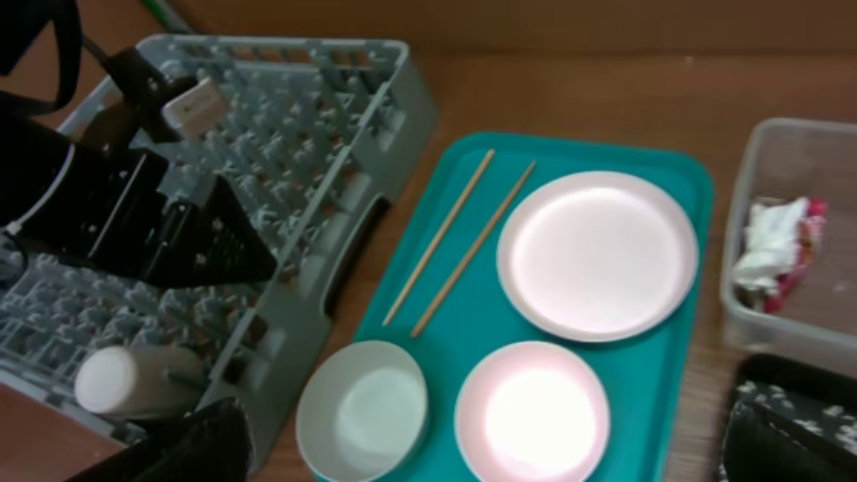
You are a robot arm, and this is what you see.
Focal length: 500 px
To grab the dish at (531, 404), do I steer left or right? Right.
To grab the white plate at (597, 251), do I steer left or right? Right.
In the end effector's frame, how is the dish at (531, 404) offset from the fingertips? 3.8cm to the right; 23.1cm down; 26.0cm forward.
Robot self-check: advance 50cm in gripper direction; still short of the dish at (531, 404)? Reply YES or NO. NO.
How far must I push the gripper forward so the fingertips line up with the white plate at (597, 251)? 37.6cm.
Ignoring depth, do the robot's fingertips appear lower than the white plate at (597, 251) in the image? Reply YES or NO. YES.
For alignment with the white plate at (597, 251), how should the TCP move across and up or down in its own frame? 10.9cm to the right; 14.1cm down.
